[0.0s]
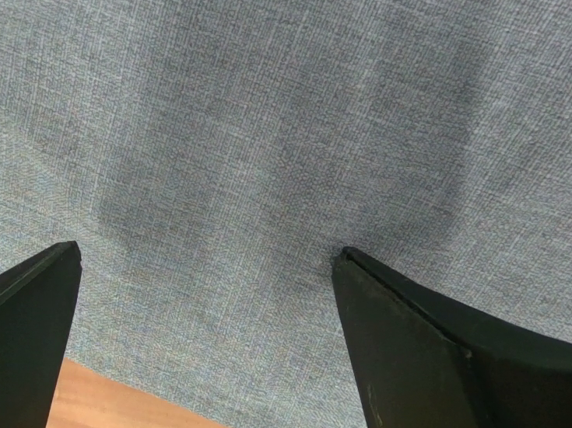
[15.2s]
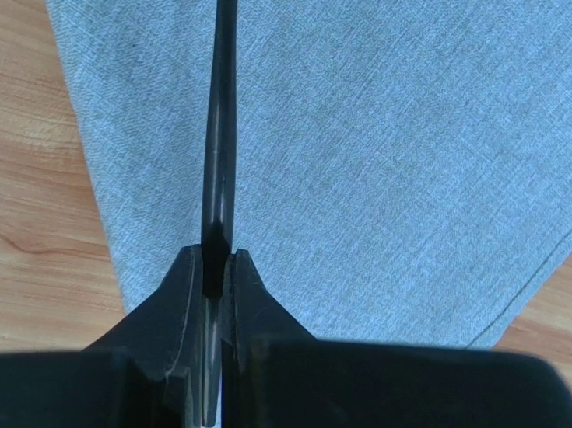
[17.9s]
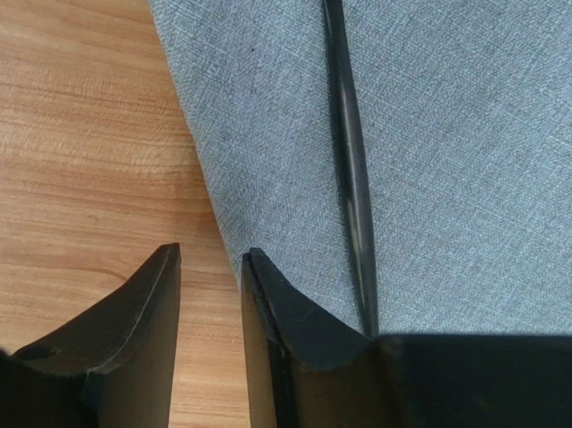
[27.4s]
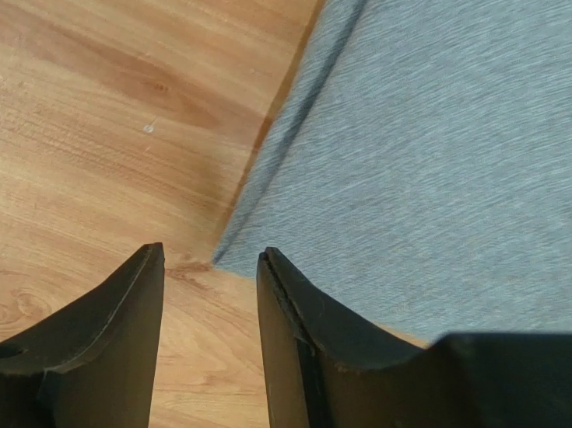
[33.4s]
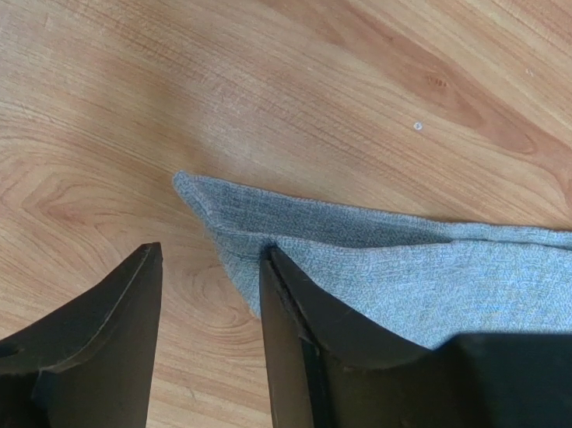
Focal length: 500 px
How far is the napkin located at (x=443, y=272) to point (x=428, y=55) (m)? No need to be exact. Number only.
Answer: 0.08
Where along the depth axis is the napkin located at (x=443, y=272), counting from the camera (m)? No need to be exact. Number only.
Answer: 0.21
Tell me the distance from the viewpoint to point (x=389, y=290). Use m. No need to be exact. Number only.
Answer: 0.20
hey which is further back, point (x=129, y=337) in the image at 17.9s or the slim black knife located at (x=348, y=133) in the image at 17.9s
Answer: slim black knife located at (x=348, y=133) in the image at 17.9s
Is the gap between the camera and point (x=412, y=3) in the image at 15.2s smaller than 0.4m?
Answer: Yes.
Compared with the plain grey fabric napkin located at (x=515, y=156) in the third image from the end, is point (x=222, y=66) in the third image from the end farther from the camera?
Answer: No.
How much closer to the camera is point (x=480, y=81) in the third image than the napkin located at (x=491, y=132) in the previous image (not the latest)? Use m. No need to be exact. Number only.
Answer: 0.05
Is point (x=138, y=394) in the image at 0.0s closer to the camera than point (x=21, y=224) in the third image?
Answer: No.
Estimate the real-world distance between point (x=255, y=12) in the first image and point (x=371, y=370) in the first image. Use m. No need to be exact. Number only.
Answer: 0.09
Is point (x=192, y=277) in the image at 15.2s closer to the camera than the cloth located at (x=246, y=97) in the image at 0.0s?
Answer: Yes.
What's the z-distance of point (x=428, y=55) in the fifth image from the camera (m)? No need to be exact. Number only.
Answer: 0.17
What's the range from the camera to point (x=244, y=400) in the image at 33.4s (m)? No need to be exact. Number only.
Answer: 0.20
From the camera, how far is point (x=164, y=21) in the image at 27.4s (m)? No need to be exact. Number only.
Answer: 0.17
